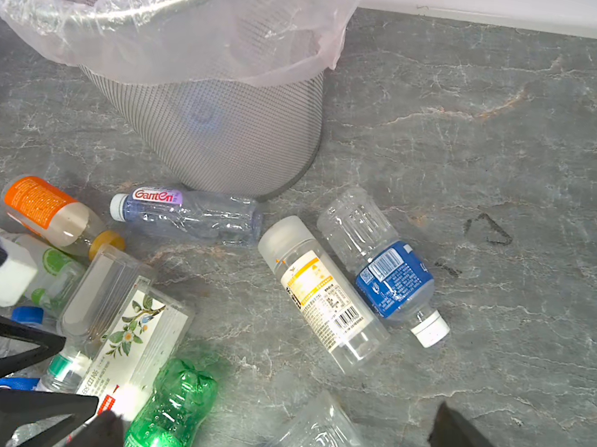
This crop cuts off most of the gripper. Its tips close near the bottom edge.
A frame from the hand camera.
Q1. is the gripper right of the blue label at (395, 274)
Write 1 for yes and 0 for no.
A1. 0

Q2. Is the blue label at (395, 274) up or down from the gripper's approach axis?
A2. Down.

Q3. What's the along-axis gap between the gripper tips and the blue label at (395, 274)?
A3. Approximately 224 millimetres.

